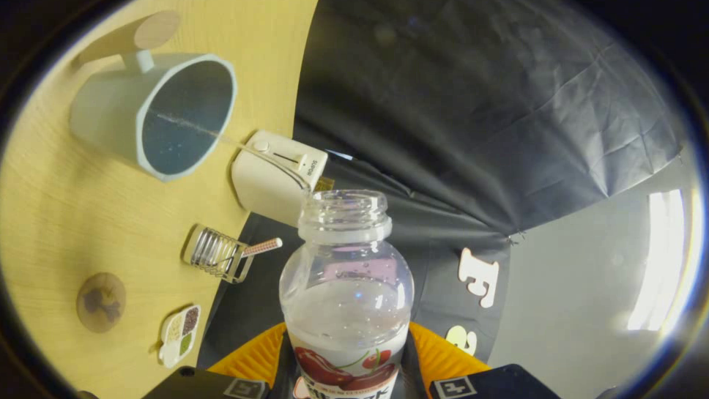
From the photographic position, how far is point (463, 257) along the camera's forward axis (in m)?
1.161

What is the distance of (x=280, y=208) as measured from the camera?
50.8 centimetres

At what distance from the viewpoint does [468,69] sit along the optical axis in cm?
66.6

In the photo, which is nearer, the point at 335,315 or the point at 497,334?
the point at 335,315

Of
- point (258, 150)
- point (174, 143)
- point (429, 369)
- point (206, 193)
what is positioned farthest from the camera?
point (258, 150)

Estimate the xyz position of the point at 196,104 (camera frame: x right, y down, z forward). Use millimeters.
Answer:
(-108, -80, 128)

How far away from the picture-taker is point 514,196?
3.621ft

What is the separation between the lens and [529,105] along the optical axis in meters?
0.672

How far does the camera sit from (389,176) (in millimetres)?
1305

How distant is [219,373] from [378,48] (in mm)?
966

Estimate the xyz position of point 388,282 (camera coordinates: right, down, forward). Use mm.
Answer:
(14, 39, 93)

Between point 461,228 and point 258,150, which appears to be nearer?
point 258,150

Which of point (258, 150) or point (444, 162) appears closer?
point (258, 150)

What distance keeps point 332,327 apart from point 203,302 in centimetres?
58.7

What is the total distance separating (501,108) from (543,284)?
1409 millimetres

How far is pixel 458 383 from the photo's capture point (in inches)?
2.15

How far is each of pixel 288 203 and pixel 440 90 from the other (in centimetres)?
74.1

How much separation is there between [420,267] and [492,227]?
709 millimetres

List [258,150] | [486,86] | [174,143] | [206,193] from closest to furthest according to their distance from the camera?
[174,143]
[206,193]
[258,150]
[486,86]

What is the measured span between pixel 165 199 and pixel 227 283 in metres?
0.605

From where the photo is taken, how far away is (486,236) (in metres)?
1.324

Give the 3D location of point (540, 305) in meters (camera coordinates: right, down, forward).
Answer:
(1.360, 0.815, 1.170)

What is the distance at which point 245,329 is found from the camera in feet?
2.112
